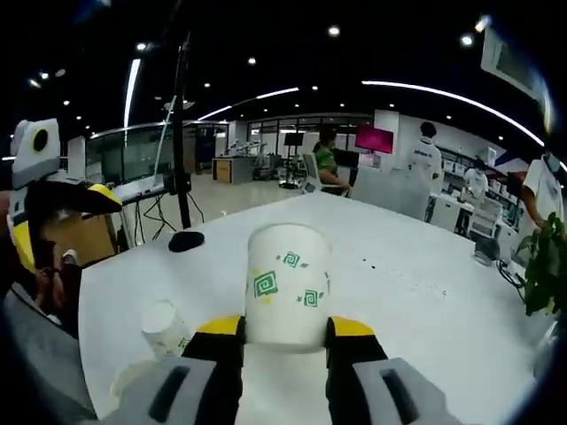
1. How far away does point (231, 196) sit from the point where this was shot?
Estimated at 375.5 cm.
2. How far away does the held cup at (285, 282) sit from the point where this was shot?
Estimated at 10.0 cm.
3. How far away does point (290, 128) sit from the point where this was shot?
Estimated at 533.7 cm.
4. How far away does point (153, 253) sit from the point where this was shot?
Estimated at 40.0 cm.
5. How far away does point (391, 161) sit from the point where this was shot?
Estimated at 399.5 cm.
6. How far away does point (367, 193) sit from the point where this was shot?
Estimated at 96.0 cm.
